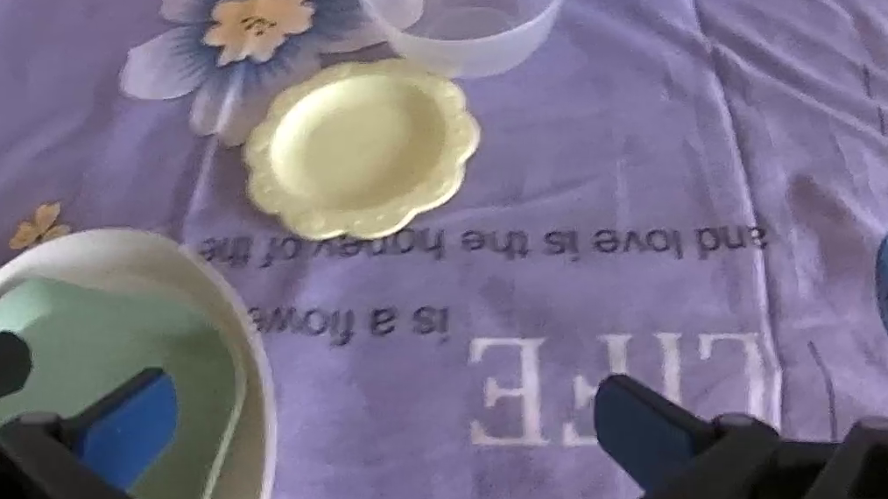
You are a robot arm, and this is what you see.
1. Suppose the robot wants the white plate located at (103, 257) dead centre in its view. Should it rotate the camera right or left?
left
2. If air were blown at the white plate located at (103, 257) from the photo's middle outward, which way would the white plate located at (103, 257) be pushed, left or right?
left
